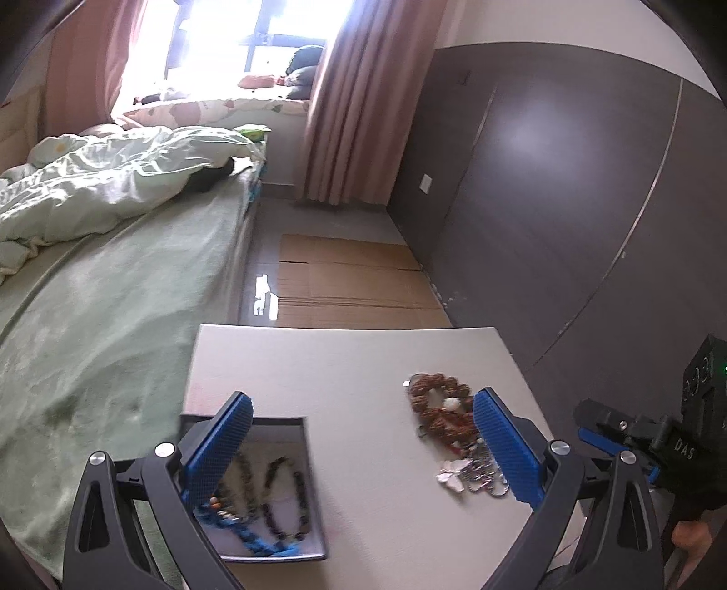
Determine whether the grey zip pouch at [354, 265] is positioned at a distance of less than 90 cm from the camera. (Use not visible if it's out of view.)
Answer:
not visible
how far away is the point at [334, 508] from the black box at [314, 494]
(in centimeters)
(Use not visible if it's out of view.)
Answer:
That's roughly 6.0 cm.
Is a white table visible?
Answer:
yes
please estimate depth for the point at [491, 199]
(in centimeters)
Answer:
About 87.7 cm from the camera.
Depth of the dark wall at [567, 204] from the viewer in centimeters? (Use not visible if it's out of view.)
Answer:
57.4 cm.
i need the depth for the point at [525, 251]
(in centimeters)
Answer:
That's 74.8 cm.
